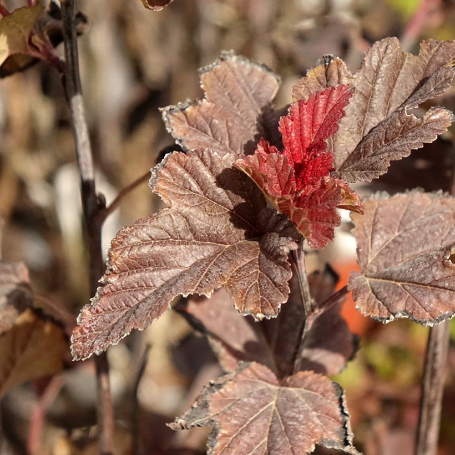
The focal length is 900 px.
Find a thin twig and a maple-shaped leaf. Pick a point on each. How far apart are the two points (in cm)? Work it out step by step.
Thin twig: at (304, 300), depth ≈ 22.6 cm
Maple-shaped leaf: at (191, 251), depth ≈ 21.0 cm
Offset across the image ≈ 3.1 cm
Depth offset = 22.6 − 21.0 = 1.6 cm
Straight-line distance = √(offset across the image² + depth offset²) = √(3.1² + 1.6²) = 3.5 cm
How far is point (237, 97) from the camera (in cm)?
23.6
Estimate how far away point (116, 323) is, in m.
0.201
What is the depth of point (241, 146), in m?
0.228
